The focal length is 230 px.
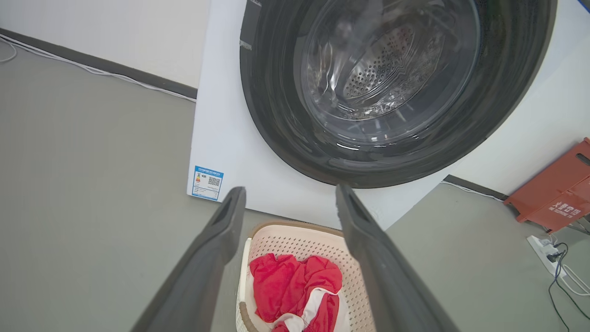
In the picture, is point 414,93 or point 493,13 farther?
point 414,93

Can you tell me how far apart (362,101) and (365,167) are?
0.484 feet

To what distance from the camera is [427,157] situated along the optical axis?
0.511 m

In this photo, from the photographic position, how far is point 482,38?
376 mm

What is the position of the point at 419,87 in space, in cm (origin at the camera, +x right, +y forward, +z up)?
(26.2, 46.9, 18.5)

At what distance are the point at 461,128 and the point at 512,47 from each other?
157mm

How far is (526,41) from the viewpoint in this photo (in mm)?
348

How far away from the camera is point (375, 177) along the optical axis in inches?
21.08

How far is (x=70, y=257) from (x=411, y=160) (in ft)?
2.402

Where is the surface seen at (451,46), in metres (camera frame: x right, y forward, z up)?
(0.288, 0.404, 0.238)

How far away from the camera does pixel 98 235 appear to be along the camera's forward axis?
1.505ft

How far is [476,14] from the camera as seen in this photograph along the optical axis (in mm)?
354

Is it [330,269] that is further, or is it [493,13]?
[330,269]

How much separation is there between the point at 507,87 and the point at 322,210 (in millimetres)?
490

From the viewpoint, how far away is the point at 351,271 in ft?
1.925

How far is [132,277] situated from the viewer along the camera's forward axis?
43.1 cm

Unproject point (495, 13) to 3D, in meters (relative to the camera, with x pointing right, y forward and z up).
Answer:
(0.322, 0.340, 0.259)

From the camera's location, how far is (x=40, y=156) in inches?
20.47

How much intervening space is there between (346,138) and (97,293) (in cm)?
57.2

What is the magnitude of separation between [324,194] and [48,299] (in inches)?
23.26

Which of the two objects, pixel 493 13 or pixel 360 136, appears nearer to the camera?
pixel 493 13
